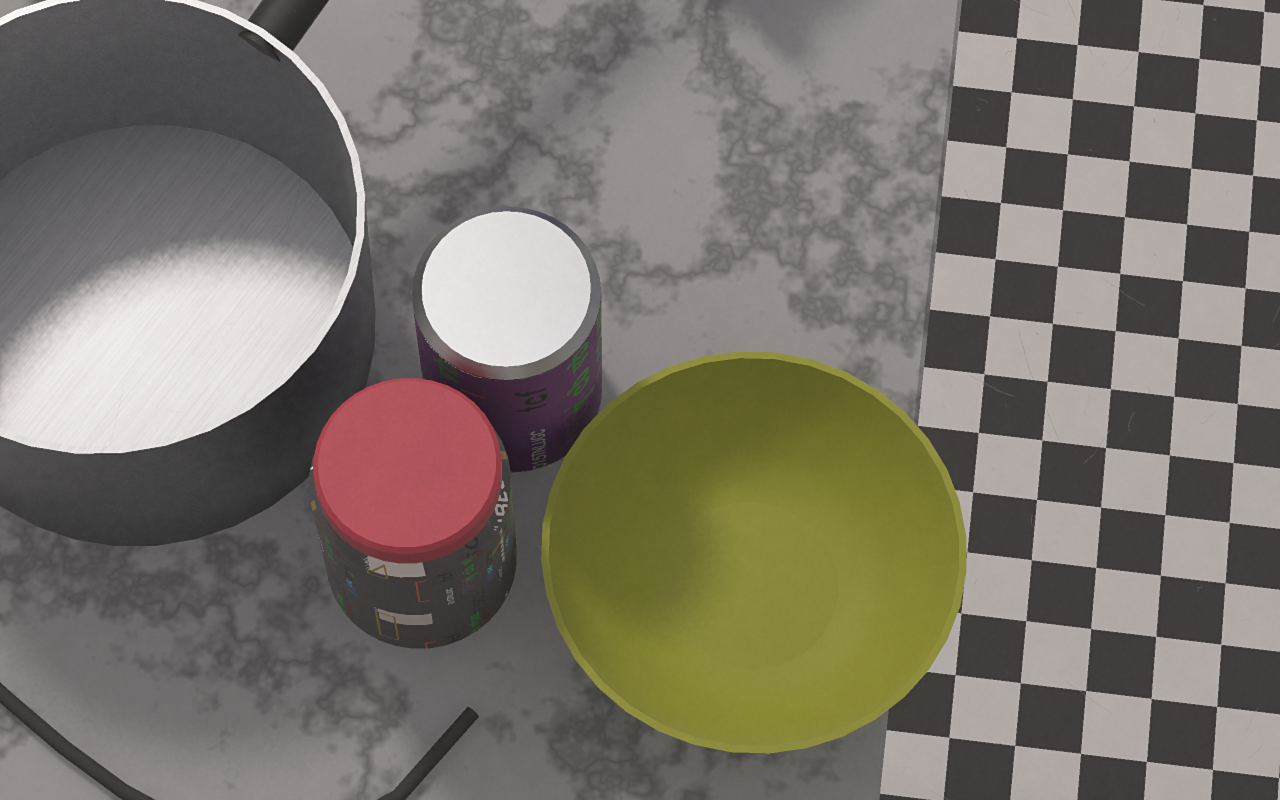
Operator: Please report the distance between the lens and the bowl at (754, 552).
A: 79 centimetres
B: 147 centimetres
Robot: B
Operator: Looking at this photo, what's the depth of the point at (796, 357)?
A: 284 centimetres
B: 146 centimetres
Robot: B
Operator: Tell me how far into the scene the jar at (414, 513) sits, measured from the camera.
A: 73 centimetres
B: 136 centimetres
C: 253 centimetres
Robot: B
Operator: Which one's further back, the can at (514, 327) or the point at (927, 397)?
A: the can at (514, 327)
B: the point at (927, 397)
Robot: B
